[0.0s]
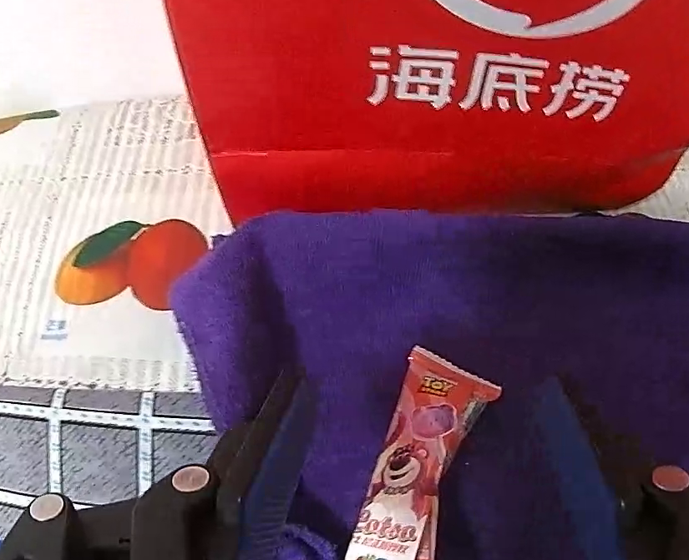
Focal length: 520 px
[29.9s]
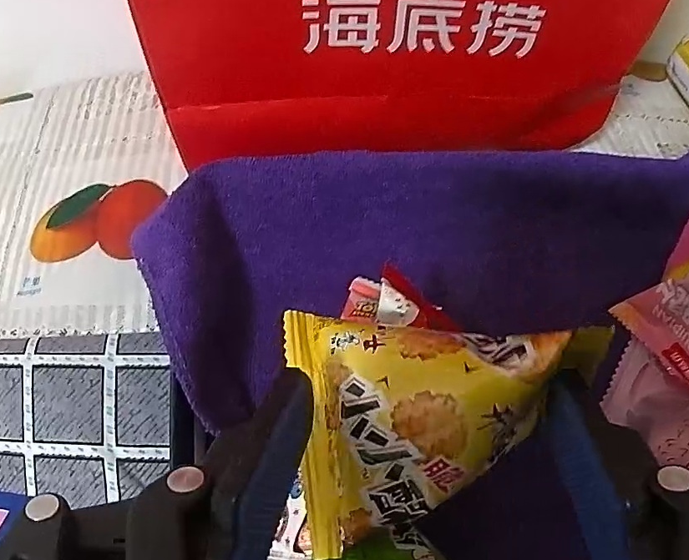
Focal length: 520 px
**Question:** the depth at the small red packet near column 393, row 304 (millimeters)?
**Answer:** about 178 mm

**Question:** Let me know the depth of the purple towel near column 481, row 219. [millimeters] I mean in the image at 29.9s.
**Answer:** about 229 mm

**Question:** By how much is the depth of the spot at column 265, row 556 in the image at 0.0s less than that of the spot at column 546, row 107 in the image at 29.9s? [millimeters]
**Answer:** 144 mm

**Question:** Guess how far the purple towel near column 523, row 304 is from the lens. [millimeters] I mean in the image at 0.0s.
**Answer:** about 213 mm

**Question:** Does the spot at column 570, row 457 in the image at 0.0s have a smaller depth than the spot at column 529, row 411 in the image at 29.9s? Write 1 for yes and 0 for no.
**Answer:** 1

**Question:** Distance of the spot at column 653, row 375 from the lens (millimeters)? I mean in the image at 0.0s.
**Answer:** about 200 mm

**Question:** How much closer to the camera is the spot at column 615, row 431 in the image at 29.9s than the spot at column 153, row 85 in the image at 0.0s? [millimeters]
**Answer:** 208 mm

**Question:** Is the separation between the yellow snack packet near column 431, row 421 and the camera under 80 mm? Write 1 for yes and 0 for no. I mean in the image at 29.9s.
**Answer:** 0

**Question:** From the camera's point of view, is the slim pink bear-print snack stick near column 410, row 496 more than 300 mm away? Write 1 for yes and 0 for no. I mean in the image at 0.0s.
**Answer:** 0

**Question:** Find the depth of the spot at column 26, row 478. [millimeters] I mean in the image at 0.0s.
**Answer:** about 182 mm

